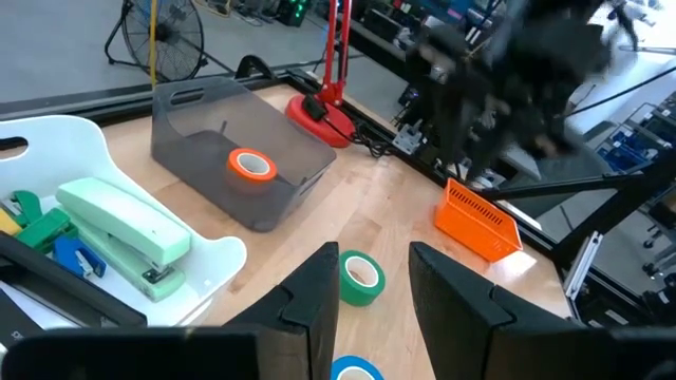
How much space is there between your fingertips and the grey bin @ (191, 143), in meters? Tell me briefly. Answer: Around 0.314 m, I'd say.
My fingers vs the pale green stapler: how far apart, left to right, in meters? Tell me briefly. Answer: Just about 0.176 m left.
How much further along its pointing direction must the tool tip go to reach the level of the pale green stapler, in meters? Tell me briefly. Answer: 0.136 m in the pointing direction.
